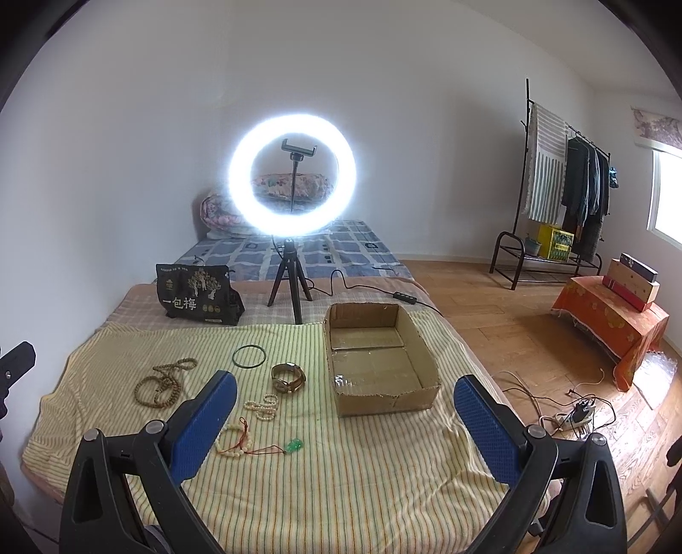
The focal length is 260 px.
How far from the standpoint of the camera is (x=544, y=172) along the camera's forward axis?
54.68 inches

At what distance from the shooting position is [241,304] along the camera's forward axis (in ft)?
2.06

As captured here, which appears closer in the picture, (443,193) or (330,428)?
(330,428)

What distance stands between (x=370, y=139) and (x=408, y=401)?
1.74 metres

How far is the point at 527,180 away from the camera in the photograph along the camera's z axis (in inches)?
57.56

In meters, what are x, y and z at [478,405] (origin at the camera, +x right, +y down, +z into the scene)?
(0.050, 0.040, 0.082)

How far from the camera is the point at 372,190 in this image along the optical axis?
1.77m

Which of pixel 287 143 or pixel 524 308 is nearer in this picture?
pixel 287 143

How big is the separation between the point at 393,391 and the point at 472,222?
1969mm

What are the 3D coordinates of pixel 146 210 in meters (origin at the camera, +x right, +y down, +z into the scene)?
(-0.736, -0.321, 0.737)

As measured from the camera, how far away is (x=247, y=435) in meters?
0.33

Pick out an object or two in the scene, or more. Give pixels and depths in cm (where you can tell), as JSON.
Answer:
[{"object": "thin dark bangle", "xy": [249, 355]}, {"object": "yellow striped bedspread", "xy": [341, 477], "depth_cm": 28.8}, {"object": "gold wristwatch", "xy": [289, 377], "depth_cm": 45.4}]

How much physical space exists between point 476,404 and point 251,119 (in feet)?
6.26

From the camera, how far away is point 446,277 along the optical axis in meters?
1.78

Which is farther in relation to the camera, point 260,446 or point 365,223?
point 365,223

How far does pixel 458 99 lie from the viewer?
1437 mm

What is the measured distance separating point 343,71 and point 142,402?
2011mm

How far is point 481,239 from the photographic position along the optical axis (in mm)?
2023
